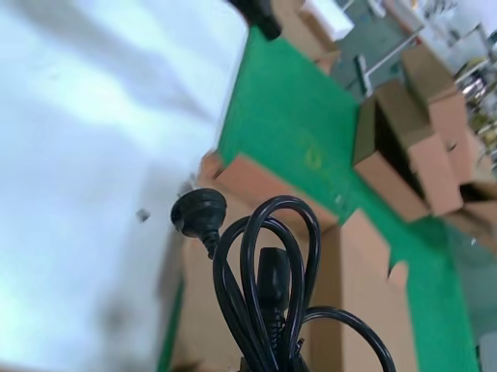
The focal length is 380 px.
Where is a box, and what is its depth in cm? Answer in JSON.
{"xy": [380, 161], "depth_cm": 69.4}
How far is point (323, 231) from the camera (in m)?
0.530
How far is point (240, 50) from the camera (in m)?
0.674
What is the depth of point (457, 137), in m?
0.632
